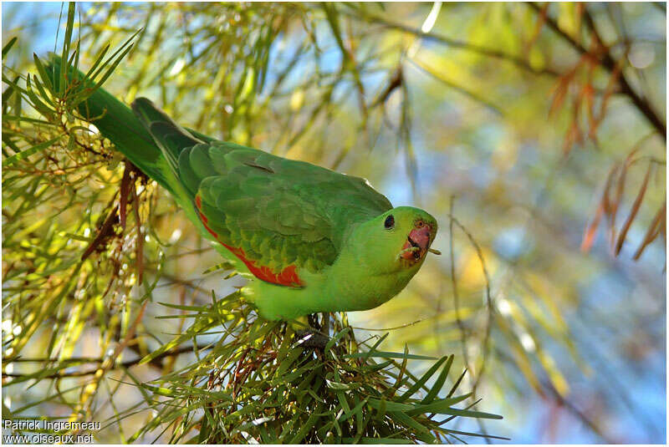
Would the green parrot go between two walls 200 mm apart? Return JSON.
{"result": true}
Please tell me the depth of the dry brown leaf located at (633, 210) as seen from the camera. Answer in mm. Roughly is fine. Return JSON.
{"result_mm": 631}
